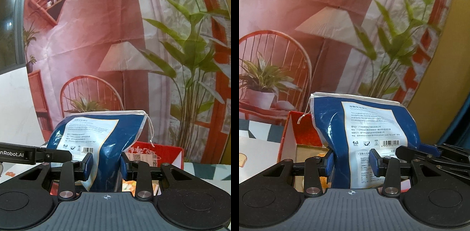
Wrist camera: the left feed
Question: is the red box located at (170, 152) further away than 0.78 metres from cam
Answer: No.

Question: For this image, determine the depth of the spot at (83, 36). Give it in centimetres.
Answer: About 54.8 centimetres.

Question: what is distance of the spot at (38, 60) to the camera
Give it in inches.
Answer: About 28.4 inches.

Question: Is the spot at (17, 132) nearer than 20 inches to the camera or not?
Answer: No.

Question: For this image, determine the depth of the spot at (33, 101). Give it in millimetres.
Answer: About 891 millimetres.

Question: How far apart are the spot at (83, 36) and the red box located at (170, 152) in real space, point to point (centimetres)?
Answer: About 61.3 centimetres.

